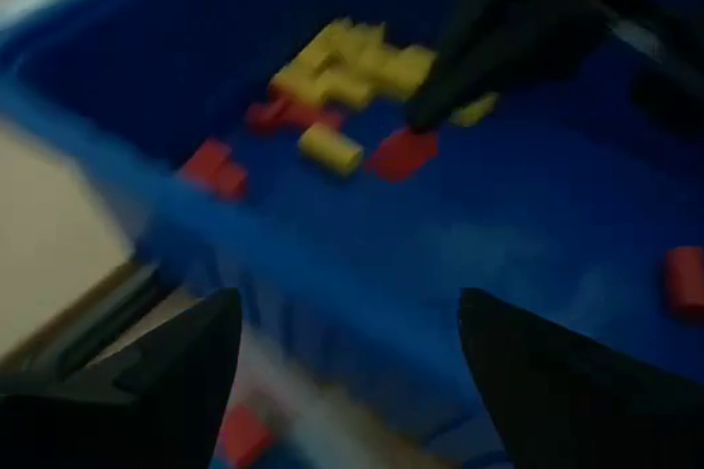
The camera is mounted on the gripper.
If the robot picked up the yellow brick at [329, 147], it would carry it to the flat-faced red plastic block at [691, 289] by moving it to the right in the frame.
Toward the yellow brick at [329, 147], the flat-faced red plastic block at [691, 289] must move in the image in this vertical direction: up.
